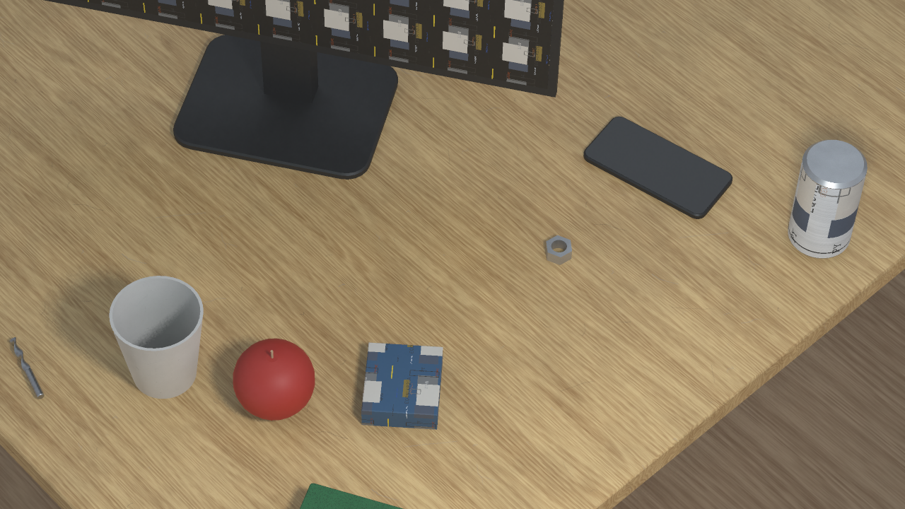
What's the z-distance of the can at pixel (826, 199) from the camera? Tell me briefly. 7.7 feet.
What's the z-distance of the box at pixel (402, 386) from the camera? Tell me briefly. 7.5 feet.
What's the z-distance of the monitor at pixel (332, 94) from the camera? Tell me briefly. 8.4 feet.
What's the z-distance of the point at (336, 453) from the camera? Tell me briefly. 7.4 feet.
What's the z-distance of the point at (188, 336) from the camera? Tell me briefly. 7.3 feet.
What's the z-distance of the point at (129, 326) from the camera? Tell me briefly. 7.5 feet.
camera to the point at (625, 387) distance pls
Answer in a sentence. I'd say 7.6 feet.
